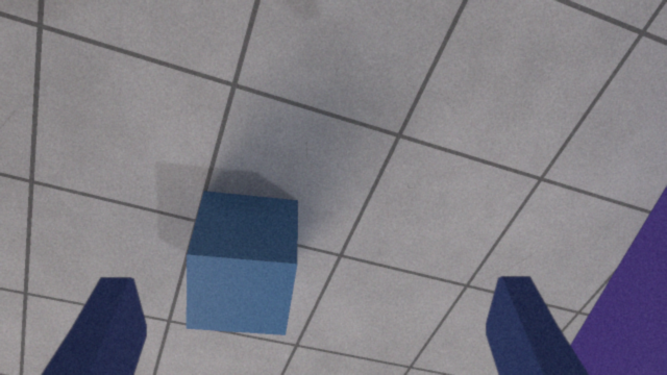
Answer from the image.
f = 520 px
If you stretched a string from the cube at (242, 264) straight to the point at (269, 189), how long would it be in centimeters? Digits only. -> 3.2
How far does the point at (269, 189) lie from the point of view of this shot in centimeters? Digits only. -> 17.4
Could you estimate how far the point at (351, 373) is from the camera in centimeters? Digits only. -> 23.3
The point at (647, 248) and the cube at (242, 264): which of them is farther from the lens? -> point at (647, 248)
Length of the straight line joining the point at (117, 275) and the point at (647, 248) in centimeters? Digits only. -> 19.9
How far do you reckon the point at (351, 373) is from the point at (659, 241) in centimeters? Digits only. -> 13.5
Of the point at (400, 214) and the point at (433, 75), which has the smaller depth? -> point at (433, 75)
